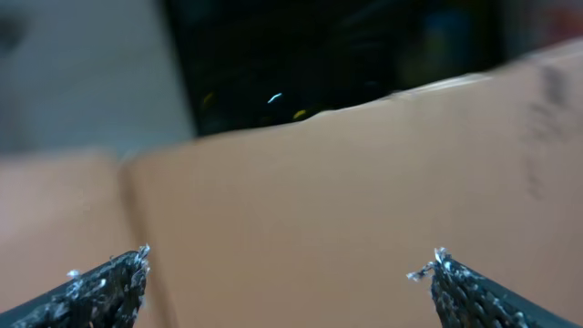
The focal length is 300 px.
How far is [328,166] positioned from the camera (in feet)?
2.067

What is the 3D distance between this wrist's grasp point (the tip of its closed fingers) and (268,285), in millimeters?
693

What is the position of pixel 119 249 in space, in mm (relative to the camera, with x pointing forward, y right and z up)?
(759, -447, -219)

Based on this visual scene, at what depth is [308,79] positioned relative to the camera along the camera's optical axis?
5.979 ft

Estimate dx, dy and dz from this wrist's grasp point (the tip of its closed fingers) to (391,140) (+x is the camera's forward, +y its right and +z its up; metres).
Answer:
(0.491, 0.196, 0.081)

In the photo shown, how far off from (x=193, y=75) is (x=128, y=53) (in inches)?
17.78

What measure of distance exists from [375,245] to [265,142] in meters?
0.329

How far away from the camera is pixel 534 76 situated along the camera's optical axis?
1.652ft

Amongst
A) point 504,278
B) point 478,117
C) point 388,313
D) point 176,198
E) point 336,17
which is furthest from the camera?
point 336,17

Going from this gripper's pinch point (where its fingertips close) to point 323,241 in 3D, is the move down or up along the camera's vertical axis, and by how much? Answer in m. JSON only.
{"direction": "down", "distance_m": 0.141}

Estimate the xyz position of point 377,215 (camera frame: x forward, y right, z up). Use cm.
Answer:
(62.6, 18.0, -10.8)

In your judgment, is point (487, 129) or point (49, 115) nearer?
point (487, 129)

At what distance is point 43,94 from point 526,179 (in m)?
2.371

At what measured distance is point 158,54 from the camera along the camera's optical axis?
207.0 cm

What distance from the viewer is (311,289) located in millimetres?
704

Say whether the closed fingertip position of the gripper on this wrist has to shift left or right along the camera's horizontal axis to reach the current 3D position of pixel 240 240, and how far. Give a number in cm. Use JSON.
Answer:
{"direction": "left", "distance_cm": 12.5}

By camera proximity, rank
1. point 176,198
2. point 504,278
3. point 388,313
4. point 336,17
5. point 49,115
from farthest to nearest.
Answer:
1. point 49,115
2. point 336,17
3. point 176,198
4. point 388,313
5. point 504,278

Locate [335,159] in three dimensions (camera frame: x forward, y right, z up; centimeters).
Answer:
(62.3, 9.0, 1.0)

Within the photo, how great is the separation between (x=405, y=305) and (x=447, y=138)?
14.83 inches

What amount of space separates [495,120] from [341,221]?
13.87 inches

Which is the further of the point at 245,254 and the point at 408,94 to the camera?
the point at 245,254

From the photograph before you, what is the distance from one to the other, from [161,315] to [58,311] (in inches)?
37.05

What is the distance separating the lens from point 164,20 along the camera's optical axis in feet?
6.814

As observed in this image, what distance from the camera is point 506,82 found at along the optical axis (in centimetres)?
51.5

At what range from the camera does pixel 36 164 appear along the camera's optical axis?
63.7cm

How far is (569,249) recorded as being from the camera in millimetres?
549

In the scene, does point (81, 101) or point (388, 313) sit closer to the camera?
point (388, 313)
